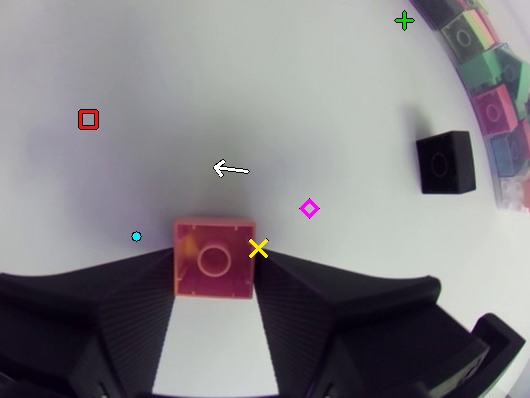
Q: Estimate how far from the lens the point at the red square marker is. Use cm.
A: 10.4 cm
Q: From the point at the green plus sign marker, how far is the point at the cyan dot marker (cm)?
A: 22.6 cm
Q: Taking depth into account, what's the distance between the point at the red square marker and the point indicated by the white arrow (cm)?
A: 7.4 cm
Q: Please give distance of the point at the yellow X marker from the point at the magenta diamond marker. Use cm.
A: 3.2 cm
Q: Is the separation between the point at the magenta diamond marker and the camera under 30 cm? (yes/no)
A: yes
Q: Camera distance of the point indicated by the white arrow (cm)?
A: 11.4 cm
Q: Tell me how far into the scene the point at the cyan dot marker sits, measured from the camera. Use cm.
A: 11.0 cm
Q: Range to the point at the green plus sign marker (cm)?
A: 12.9 cm
